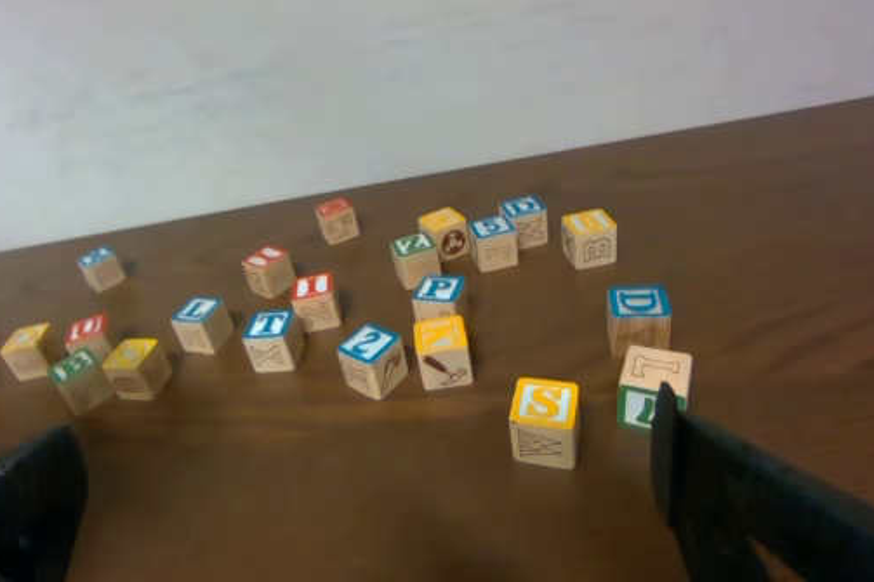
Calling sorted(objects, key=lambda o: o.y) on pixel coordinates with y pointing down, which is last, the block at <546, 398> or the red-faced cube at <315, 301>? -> The block.
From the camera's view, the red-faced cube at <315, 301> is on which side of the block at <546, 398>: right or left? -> Left.
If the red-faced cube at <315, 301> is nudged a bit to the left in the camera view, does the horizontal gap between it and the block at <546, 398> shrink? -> No.
